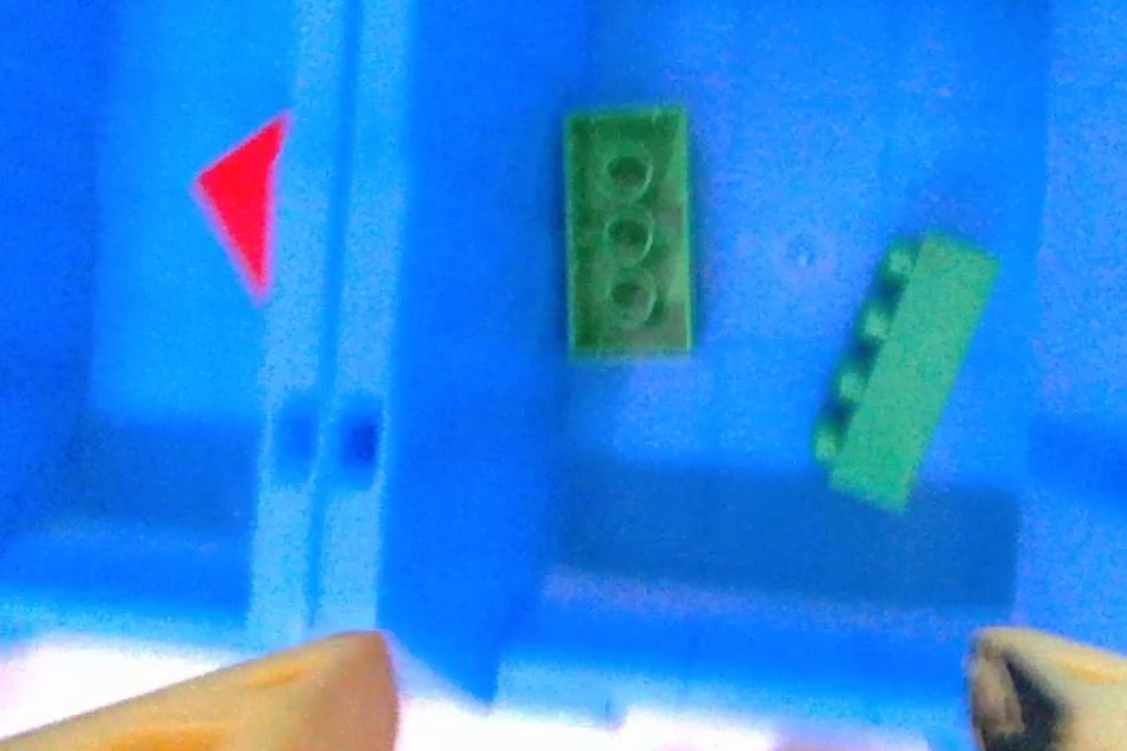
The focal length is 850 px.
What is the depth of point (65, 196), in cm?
24.4
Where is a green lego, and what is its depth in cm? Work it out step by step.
Pixel: (627, 224)
Edge pixels: (625, 113), (632, 355)
Size in the image = √((632 − 625)² + (355 − 113)²) = 242 px
Real size ≈ 6.3 cm
Depth = focal length × real size / size in the image = 850 × 6.3 / 242 = 22.1 cm
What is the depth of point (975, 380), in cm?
22.5
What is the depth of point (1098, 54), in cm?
20.1
